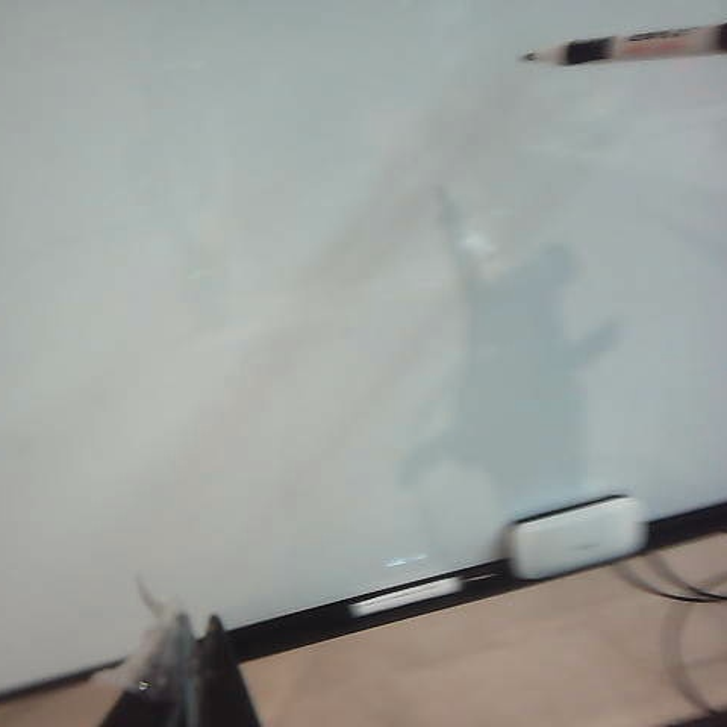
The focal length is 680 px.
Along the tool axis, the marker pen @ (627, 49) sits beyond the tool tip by 13.7 in.
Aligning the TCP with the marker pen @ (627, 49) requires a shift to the right.
